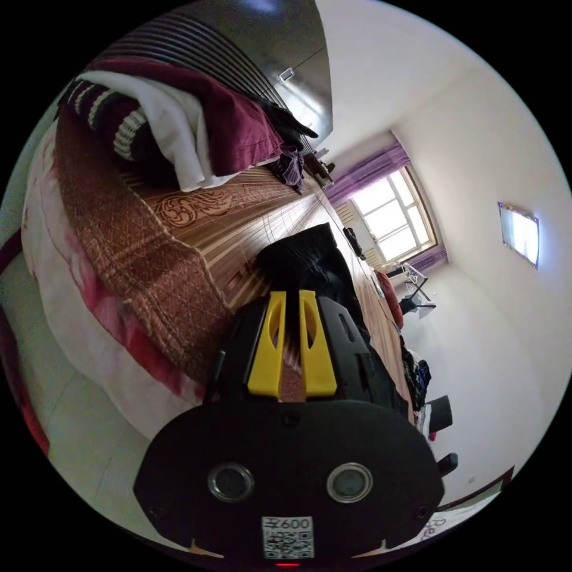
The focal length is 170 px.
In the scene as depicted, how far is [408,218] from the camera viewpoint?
5.347m

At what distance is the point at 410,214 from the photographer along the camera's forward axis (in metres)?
5.265
